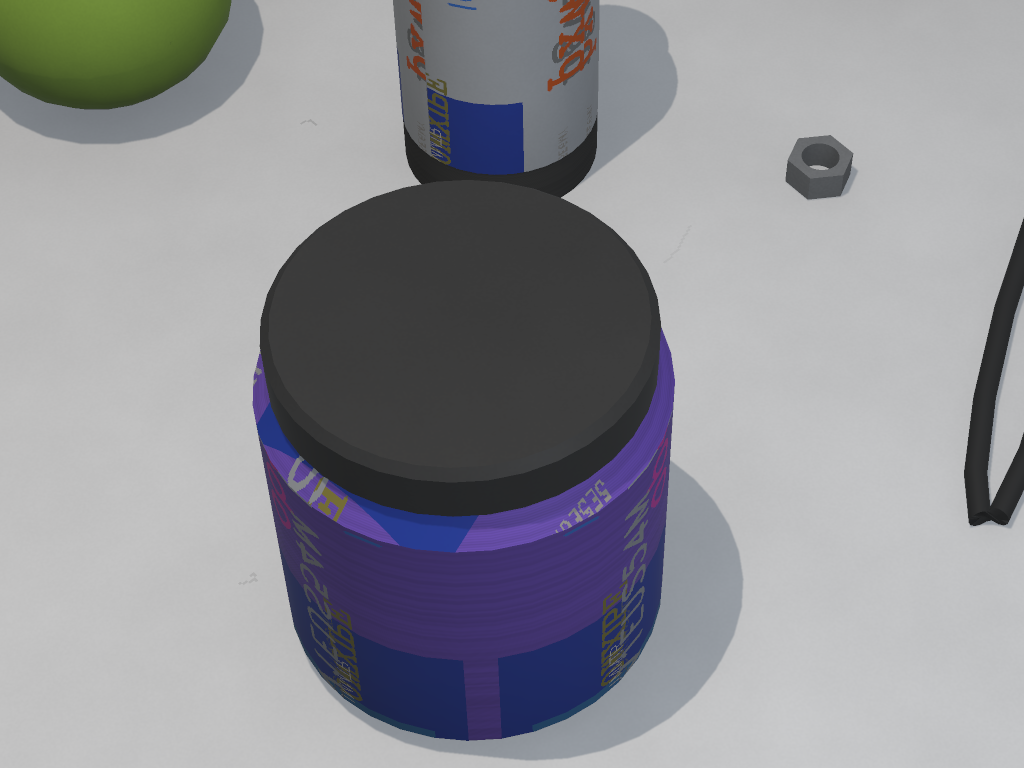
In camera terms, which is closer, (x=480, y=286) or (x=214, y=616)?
(x=480, y=286)

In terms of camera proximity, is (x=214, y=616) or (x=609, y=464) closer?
(x=609, y=464)

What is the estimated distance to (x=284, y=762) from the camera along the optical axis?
463mm

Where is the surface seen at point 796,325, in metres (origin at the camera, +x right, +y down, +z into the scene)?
(0.075, -0.015, 0.543)

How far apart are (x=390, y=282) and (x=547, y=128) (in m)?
0.142

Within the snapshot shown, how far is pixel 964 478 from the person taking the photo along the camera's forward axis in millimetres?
507

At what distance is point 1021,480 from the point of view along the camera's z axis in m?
0.503

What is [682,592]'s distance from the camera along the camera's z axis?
0.490 meters

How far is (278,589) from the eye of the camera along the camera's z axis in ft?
1.618

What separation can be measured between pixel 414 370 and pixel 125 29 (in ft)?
0.637

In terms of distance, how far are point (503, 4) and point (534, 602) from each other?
16.8cm

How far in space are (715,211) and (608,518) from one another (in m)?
0.177

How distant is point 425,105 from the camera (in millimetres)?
551

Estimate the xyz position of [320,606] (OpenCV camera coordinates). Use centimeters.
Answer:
(-4.1, 4.8, 44.2)

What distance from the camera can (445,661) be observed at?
434 mm

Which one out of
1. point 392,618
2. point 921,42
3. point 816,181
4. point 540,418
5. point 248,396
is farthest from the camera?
point 921,42

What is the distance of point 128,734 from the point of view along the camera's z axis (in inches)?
18.45

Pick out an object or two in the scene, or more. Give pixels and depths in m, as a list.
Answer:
- jar (467, 455): 0.393 m
